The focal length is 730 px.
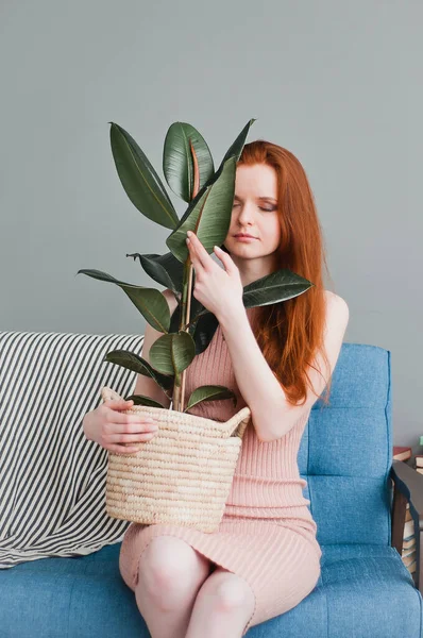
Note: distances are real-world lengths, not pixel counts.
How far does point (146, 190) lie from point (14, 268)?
130cm

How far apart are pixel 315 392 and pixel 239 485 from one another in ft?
0.83

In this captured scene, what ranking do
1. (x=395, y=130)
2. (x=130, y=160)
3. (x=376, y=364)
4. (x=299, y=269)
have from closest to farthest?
(x=130, y=160) < (x=299, y=269) < (x=376, y=364) < (x=395, y=130)

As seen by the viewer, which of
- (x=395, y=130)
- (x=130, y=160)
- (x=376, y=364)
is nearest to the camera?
(x=130, y=160)

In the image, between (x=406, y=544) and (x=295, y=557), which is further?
(x=406, y=544)

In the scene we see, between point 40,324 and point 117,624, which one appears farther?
point 40,324

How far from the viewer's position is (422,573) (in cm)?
148

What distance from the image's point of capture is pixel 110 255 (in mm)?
2523

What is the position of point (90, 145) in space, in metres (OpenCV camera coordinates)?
(-0.42, -0.60, 2.53)

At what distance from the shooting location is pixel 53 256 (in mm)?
2549

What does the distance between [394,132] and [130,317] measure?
1075mm

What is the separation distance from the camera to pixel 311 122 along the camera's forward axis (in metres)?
2.41

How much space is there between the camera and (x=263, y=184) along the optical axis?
1.61m

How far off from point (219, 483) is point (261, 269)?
1.81 feet

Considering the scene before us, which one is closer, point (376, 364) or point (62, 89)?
point (376, 364)

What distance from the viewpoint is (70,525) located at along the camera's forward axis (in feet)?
6.35

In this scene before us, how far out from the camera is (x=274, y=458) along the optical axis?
1.58 meters

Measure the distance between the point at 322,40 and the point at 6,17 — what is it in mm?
1108

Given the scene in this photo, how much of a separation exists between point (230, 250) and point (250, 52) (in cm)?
108

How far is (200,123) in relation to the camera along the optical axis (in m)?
2.47

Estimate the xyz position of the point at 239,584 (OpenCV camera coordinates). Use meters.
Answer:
(0.05, 0.46, 1.26)

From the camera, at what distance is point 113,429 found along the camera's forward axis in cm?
134

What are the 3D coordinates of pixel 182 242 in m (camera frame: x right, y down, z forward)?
(-0.06, -0.14, 1.37)
